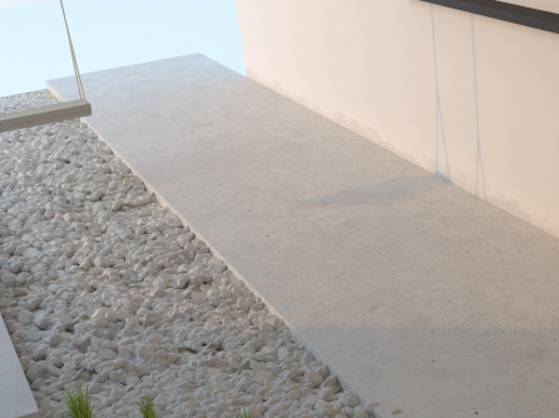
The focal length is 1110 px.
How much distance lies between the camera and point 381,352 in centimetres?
329

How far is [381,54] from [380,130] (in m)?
0.38

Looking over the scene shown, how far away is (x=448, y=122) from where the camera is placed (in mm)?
4638

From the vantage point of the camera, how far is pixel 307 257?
162 inches

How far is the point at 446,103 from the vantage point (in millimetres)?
4614

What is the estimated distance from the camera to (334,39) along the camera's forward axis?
5.66 metres

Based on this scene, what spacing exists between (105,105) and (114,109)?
14 centimetres

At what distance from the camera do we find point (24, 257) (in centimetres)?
453

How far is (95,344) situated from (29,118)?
1.79m

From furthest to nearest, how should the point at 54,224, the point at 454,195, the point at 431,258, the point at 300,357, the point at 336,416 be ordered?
the point at 54,224 → the point at 454,195 → the point at 431,258 → the point at 300,357 → the point at 336,416

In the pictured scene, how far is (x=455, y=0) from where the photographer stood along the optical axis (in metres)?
4.14

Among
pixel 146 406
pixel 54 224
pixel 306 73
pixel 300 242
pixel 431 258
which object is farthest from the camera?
pixel 306 73

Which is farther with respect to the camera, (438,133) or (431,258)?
(438,133)

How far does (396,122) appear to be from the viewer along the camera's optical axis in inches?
202

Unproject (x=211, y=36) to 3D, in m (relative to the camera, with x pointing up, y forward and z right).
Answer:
(1.85, 12.85, -0.73)

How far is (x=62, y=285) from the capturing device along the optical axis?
4.31 metres

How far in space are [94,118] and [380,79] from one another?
6.84ft

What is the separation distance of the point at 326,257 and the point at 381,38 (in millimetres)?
1396

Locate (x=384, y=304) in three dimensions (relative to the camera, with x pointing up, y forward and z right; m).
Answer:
(-0.31, 3.62, 0.34)

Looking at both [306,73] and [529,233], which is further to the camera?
[306,73]

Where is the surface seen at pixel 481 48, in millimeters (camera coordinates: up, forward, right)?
(591, 4245, 755)

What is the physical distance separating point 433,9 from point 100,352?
1987 millimetres

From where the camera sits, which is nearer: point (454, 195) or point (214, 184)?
point (454, 195)
